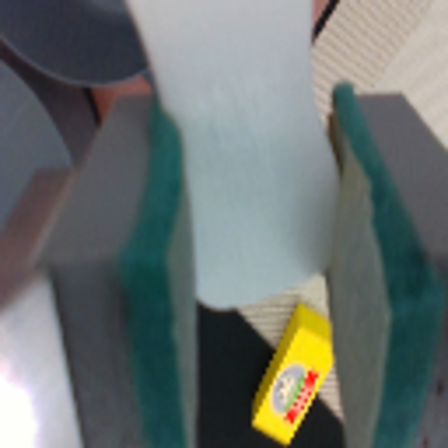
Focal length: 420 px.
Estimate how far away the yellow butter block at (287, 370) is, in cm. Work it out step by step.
Actual size ≈ 4.6 cm
Edge pixels: (270, 362), (320, 387)
Apparent size = √((320 - 270)² + (387 - 362)²) = 56 px
Distance = focal length × actual size / apparent size = 420 × 4.6 / 56 = 34.5 cm
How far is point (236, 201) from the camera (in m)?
0.073
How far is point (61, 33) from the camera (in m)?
0.228
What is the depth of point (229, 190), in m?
0.072
